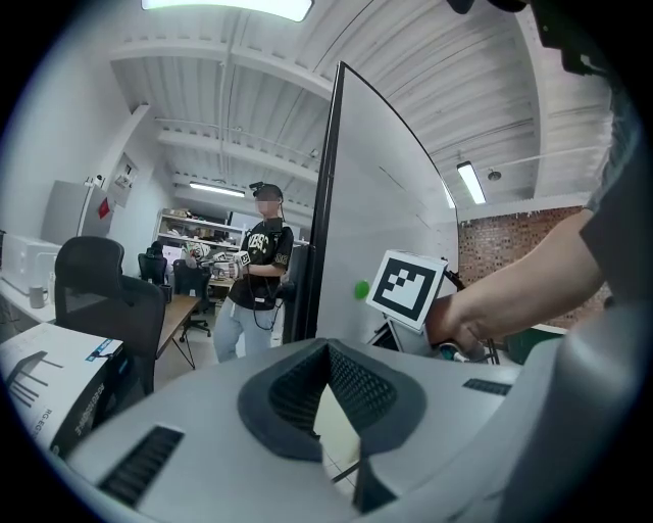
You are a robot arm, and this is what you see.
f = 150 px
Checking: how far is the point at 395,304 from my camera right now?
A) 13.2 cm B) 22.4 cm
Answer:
A) 13.2 cm
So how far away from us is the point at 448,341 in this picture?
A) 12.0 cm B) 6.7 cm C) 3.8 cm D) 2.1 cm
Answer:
A) 12.0 cm
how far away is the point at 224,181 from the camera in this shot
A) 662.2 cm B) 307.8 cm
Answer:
B) 307.8 cm
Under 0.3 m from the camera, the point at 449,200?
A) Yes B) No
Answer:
B) No
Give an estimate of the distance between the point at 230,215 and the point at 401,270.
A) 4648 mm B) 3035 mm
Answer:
A) 4648 mm
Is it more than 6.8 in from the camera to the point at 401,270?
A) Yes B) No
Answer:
B) No
